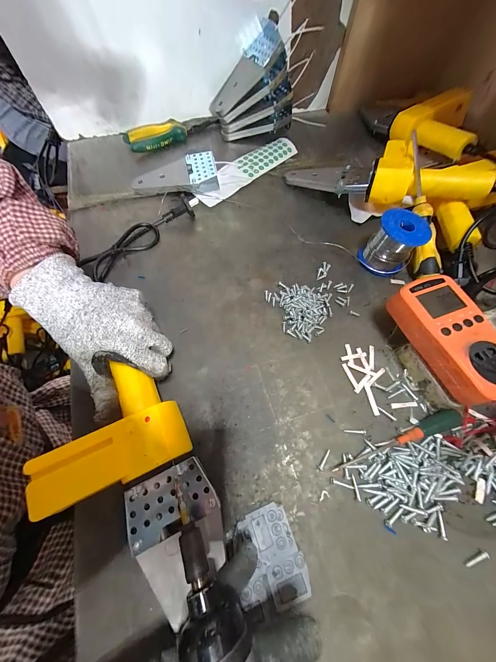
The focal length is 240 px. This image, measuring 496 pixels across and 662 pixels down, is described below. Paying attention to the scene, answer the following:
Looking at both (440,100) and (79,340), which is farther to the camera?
(440,100)

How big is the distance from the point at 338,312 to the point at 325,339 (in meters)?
0.04

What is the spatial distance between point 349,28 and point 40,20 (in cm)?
47.0

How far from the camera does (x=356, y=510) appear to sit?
0.724 ft

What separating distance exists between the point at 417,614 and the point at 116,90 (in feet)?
2.49

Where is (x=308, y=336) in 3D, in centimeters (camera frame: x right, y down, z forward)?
(7.4, 0.7, 29.0)

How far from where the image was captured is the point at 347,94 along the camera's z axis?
0.51 m

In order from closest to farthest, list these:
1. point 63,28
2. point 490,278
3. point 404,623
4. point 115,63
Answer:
point 404,623 < point 490,278 < point 63,28 < point 115,63

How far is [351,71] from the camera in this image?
1.539 feet

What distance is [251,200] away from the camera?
38.9cm

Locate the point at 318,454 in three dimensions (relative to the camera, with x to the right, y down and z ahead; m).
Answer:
(0.071, 0.125, 0.240)

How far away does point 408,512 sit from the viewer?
21.9 cm

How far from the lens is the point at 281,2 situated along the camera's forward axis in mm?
362

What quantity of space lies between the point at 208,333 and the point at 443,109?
21.12 inches

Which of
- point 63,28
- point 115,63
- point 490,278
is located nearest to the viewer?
point 490,278

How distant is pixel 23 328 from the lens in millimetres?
690

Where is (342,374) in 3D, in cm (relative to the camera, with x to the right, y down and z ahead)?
(10.9, 5.1, 27.5)

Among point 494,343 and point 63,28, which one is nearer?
point 494,343

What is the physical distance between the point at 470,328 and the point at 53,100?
0.69 m

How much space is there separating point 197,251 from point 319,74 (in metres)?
0.43

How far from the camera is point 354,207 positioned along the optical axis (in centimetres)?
38.3

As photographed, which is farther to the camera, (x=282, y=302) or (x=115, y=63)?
(x=115, y=63)

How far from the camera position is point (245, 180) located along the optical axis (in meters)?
0.41
